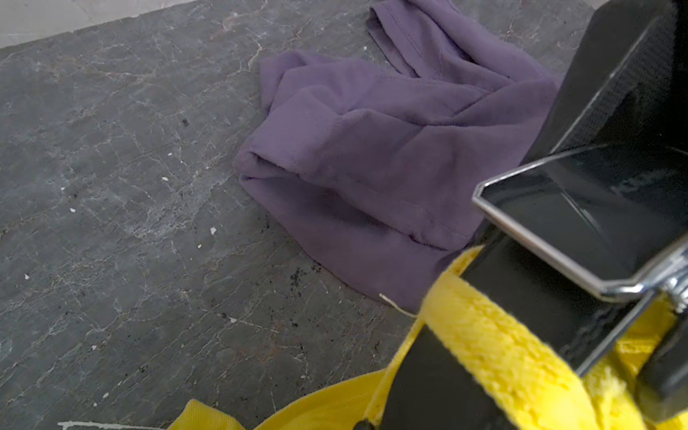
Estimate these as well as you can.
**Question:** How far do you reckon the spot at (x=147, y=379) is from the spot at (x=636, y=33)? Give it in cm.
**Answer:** Approximately 32.1 centimetres.

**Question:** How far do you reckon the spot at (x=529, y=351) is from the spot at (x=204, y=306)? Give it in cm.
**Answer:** Approximately 29.0 centimetres.

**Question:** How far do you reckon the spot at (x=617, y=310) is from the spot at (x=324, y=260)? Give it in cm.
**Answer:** Approximately 27.6 centimetres.

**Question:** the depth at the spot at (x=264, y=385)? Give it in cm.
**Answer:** Approximately 28.2 centimetres.

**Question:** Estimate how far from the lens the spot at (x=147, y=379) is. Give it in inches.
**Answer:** Approximately 11.2 inches.

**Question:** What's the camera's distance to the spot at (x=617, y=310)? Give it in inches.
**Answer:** Approximately 2.2 inches.

